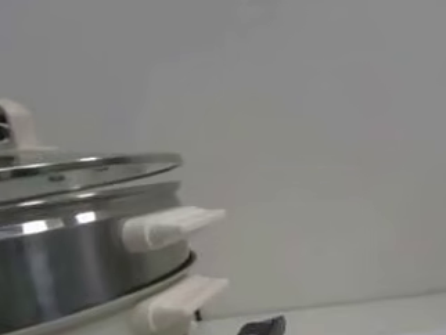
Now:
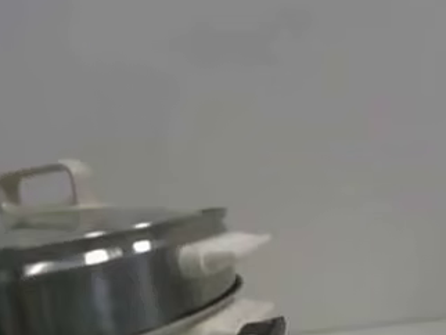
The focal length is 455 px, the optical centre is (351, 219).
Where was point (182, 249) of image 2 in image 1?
[126, 222]
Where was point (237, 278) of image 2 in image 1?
[191, 254]
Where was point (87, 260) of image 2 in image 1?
[25, 231]
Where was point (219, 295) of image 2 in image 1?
[170, 270]
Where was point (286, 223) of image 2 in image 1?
[248, 200]
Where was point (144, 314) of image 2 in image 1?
[88, 289]
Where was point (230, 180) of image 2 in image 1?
[191, 155]
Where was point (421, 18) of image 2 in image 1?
out of view
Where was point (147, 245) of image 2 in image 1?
[91, 217]
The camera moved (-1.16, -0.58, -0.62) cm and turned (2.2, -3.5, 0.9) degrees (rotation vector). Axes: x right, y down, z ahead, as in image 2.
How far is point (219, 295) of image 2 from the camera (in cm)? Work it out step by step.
In image 1: (170, 270)
Lens distortion: small
Corrected for the turn = (170, 270) rotated by (-2.2, 3.5, -0.9) degrees = (202, 289)
Shift in x = 202 − 219 = -17 px
Pixels from centre = 202 − 351 = -149 px
Depth = (focal length × move right − pixels from centre × move ahead) / shift = (455 × (-1.16) − (-149) × (-0.62)) / (-17) = (-527.8 − 92.38) / (-17) = -620.18 / (-17) = 36.5 cm
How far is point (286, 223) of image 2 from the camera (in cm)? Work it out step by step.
In image 1: (248, 200)
Lens distortion: small
Corrected for the turn = (248, 200) rotated by (-2.2, 3.5, -0.9) degrees = (277, 219)
Shift in x = 277 − 286 = -9 px, too small to triangulate
Estimated depth ≈ 67.8 cm
